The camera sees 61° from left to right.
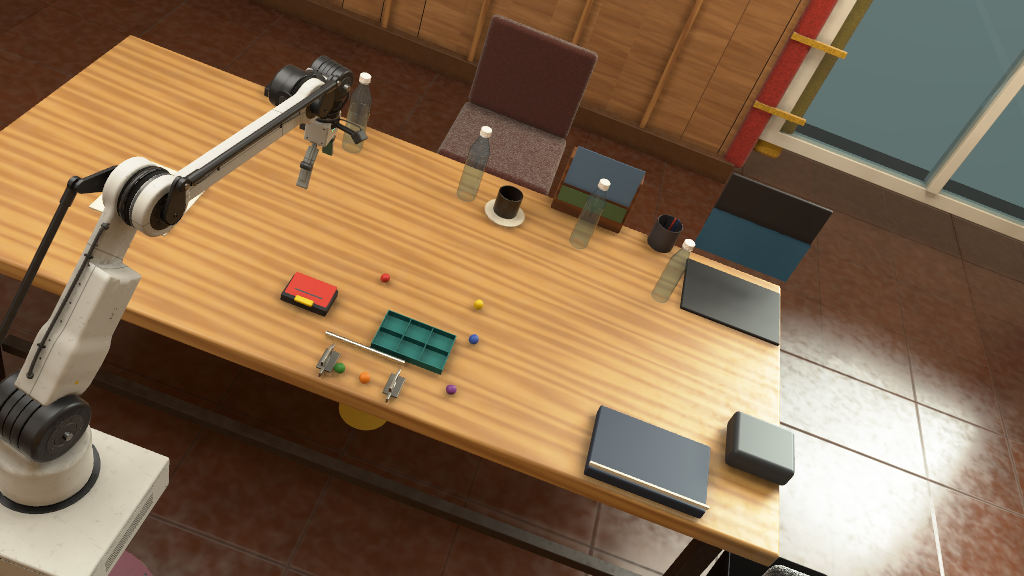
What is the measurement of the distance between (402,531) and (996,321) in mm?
3508

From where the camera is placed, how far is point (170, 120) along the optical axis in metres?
2.75

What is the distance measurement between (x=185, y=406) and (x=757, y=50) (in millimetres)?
3221

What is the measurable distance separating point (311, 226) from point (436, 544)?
3.581 feet

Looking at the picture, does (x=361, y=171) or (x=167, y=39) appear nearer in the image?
(x=361, y=171)

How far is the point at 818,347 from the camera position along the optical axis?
4.09 metres

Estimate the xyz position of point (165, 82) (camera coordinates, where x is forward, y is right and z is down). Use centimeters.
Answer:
(287.2, -113.3, -67.2)

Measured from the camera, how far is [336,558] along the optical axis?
2.70 metres

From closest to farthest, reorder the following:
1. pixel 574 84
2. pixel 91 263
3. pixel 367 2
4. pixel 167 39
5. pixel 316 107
pixel 91 263 → pixel 316 107 → pixel 574 84 → pixel 167 39 → pixel 367 2

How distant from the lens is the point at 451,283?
101.76 inches

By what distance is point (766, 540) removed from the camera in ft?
7.37

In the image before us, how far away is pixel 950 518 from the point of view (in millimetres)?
3552

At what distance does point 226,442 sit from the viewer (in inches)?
113.12

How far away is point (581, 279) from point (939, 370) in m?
2.38

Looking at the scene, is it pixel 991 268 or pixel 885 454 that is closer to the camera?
pixel 885 454

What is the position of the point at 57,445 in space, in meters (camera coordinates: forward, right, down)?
(1.561, -0.808, 0.280)

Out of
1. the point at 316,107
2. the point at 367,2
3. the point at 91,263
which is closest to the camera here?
the point at 91,263

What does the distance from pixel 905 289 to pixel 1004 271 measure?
873mm

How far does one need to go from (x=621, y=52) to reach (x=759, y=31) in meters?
0.70

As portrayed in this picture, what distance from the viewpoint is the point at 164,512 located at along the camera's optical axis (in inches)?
104.26

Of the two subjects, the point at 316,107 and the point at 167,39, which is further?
the point at 167,39

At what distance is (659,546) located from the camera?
120.58 inches

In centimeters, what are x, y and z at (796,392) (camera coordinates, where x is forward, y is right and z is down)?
(382.5, 123.9, 45.5)
